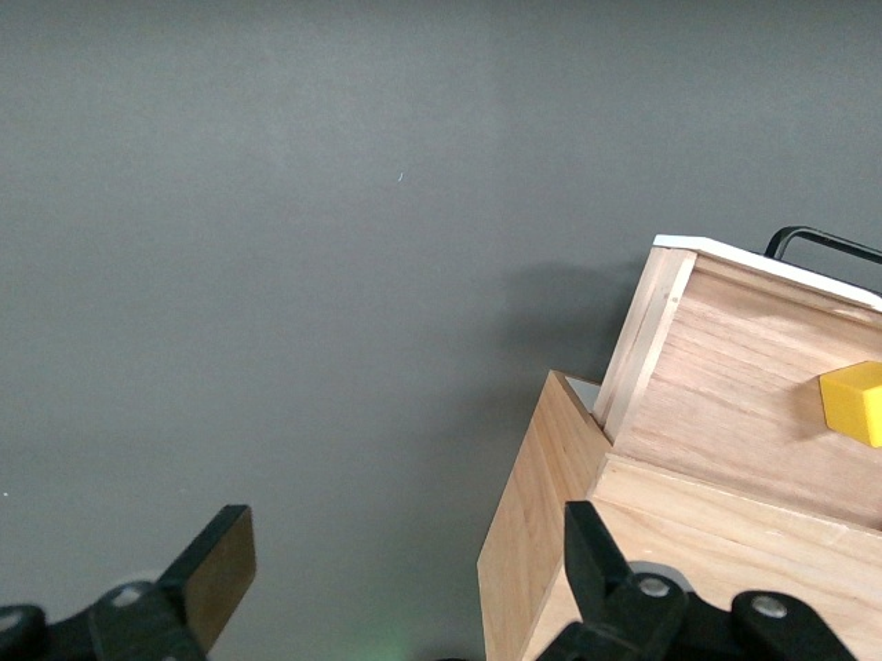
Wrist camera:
The gripper needs to line up with the block at (855, 401); what side-to-side move does that take, in cm?
32.9 right
whats the distance gripper tips -> the drawer at (744, 401)
Answer in cm. Just the number.
39.5
how much further forward from fingertips to the block at (855, 401)
Answer in cm. Just the number.
24.8
